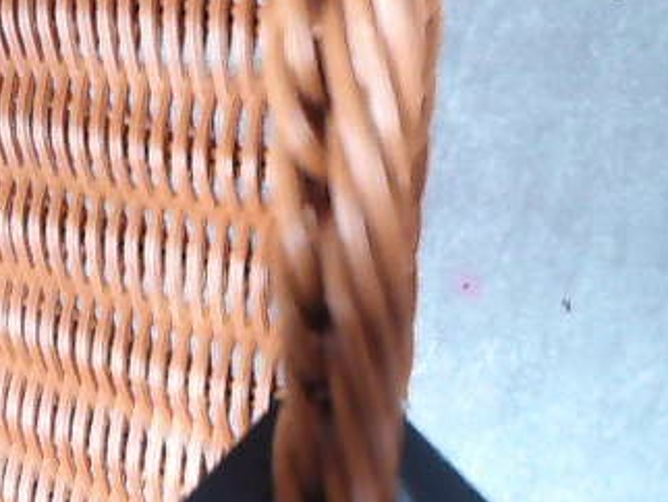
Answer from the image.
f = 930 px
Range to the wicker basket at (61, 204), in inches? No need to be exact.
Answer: 8 in
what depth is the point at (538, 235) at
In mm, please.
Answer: 346 mm
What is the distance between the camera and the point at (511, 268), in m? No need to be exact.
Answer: 0.35 m
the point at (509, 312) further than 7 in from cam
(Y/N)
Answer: Y
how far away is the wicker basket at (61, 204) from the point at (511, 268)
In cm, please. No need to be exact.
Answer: 19 cm
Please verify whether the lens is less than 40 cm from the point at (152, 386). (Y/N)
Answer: Y
